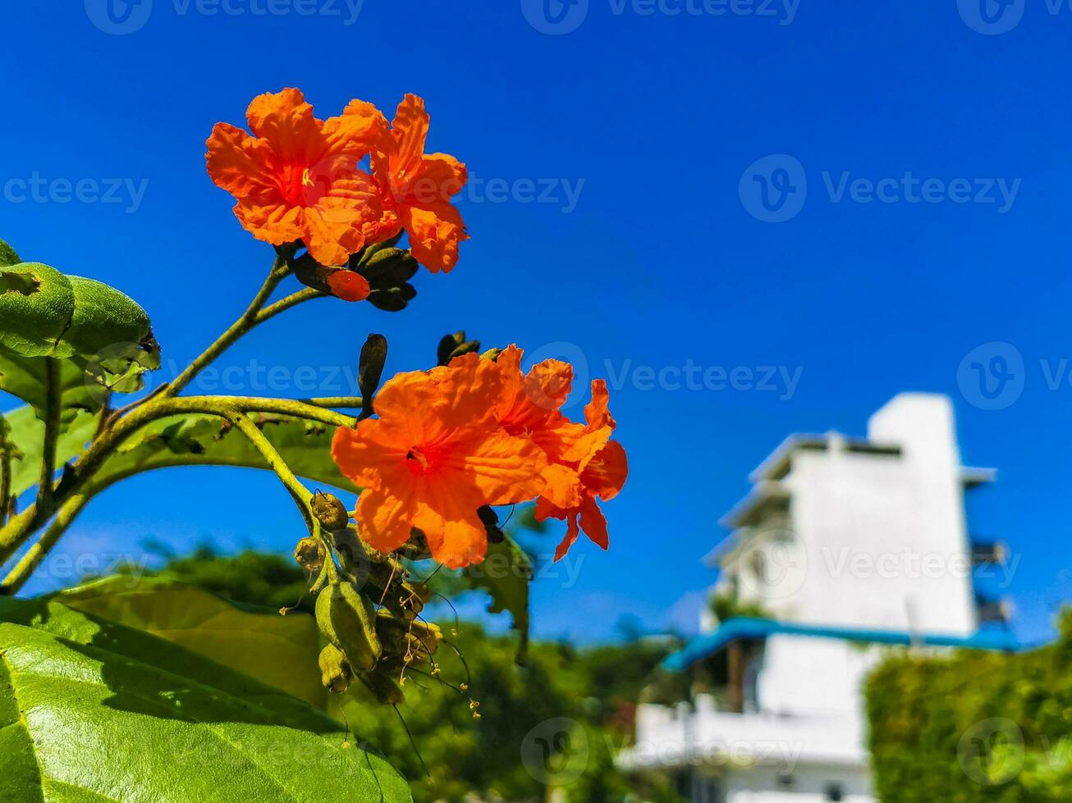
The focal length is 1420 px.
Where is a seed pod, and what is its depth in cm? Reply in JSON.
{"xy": [349, 624], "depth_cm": 36.0}
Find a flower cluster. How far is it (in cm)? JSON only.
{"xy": [478, 454], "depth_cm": 37.2}
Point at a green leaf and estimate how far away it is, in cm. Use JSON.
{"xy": [1, 300], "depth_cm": 35.7}
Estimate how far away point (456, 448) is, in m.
0.372
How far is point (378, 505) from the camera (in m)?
0.365
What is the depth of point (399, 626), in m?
0.370
